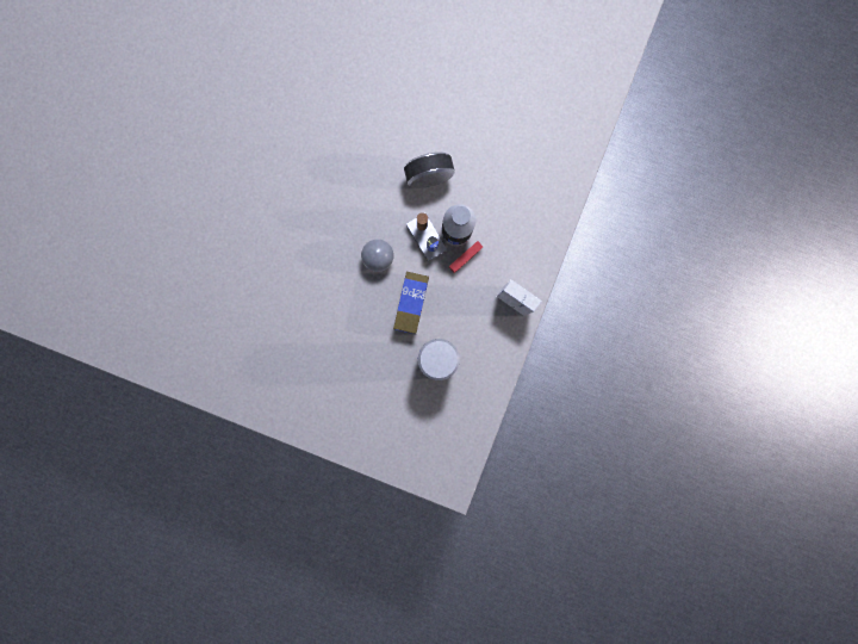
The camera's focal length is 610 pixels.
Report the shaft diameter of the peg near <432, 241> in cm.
2.0 cm
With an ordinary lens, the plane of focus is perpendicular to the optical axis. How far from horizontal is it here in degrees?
4°
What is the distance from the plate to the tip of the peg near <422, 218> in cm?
5.4 cm
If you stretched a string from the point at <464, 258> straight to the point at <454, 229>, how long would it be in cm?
8.7 cm
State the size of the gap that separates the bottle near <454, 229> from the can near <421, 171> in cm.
6.1 cm
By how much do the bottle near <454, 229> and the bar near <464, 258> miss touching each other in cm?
1.2 cm
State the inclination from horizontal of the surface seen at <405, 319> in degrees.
0°
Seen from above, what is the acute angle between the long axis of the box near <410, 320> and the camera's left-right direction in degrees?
77°
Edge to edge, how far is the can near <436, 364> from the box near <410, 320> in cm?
2.4 cm
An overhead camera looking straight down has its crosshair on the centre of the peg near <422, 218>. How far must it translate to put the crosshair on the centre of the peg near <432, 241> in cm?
4.1 cm
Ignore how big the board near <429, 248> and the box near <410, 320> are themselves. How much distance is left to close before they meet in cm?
2.9 cm
